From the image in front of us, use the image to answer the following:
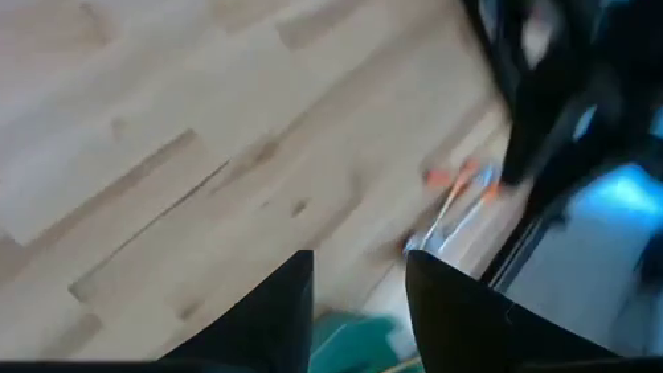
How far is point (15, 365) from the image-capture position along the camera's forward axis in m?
0.03

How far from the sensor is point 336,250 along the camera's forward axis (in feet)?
1.53

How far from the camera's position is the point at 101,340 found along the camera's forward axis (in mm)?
336

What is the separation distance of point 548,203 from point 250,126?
26.0 cm

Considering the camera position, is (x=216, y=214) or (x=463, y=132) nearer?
(x=216, y=214)

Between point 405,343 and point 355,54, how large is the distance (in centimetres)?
31.1

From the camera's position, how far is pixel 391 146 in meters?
0.51

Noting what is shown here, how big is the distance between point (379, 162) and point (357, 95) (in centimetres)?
7.8

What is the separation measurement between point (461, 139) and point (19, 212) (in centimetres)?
49.0

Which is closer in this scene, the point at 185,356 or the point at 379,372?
the point at 185,356

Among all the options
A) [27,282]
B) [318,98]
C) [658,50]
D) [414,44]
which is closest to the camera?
[658,50]

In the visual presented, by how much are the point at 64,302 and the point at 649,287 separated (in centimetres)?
373.4

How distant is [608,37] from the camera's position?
0.23m

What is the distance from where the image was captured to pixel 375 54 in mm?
491

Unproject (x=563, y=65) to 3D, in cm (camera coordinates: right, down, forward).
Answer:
(13.0, -6.8, 24.4)

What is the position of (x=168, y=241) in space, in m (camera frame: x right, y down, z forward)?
(-0.138, 0.047, 0.365)

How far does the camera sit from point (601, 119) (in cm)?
25.3

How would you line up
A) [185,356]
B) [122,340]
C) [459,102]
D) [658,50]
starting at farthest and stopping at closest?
[459,102]
[122,340]
[658,50]
[185,356]

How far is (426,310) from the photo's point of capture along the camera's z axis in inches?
3.66

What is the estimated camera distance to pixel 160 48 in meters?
0.36

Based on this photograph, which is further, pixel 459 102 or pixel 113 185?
pixel 459 102

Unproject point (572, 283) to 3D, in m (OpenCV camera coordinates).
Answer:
(1.390, 0.561, 2.469)

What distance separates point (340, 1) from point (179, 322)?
1.166 feet
